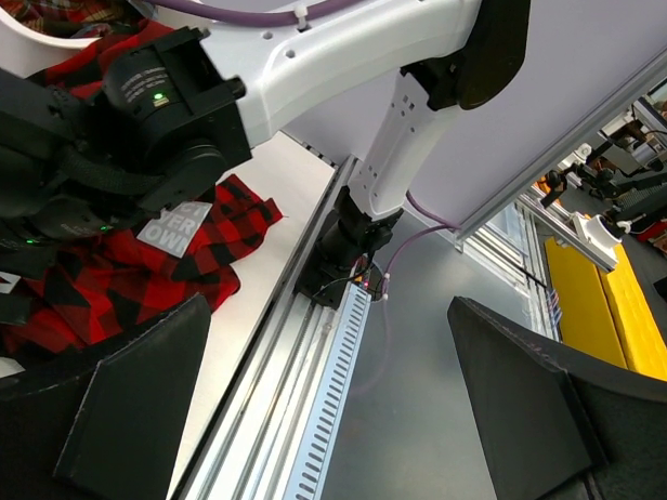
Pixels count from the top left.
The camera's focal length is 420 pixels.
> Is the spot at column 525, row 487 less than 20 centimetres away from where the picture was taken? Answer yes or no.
Yes
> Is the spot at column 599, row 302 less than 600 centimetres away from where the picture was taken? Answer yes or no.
Yes
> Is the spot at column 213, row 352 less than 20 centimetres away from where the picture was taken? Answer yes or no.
No
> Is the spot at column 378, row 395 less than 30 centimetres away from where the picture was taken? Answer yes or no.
No
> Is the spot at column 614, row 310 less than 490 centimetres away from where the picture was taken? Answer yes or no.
Yes
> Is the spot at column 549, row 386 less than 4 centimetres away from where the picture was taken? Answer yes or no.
No
